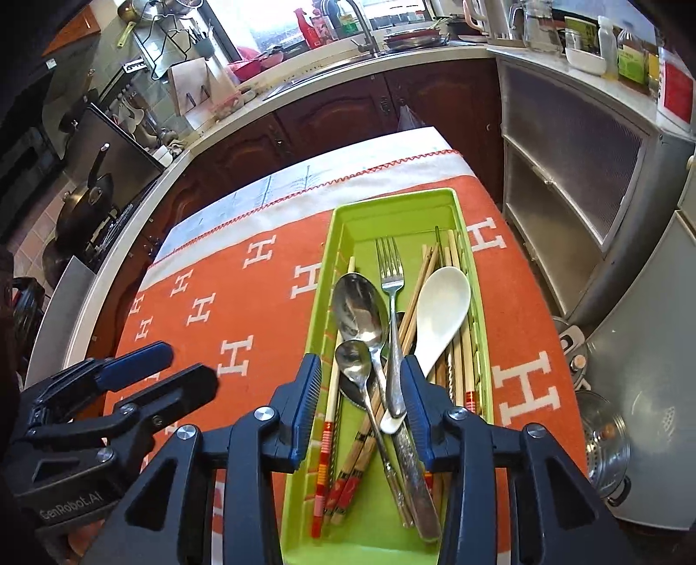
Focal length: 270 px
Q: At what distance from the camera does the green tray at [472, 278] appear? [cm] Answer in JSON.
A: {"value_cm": 16.6}
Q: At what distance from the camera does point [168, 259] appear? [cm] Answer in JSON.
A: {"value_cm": 45.1}
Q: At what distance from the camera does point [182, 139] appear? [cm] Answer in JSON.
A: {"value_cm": 80.5}
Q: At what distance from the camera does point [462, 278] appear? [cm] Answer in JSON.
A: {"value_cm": 18.2}
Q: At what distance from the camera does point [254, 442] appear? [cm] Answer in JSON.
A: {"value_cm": 6.6}
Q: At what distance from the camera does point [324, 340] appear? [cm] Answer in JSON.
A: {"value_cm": 19.5}
